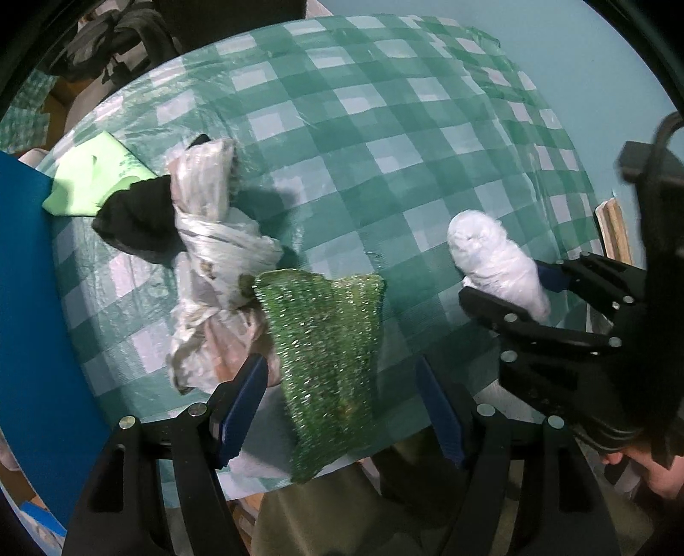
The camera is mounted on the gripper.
Tell me how far into the scene the crumpled pale plastic bag at (213, 239) sits, measured from the camera. 115 mm
Which is farther away in this picture, the checked table at (384, 128) or the black cloth at (137, 218)? The checked table
how far away is the surface at (398, 255) from the camera in this shot 170 mm
What's the camera depth reading for the glittery green scrubber cloth at (329, 355)? 129 mm
Where along the depth axis is the surface at (246, 407), counting from the camera? 84 mm
Tell me how far into the scene the surface at (369, 317) sits, measured from the camera. 155 mm
Depth estimate for the surface at (437, 344), please. 172 mm
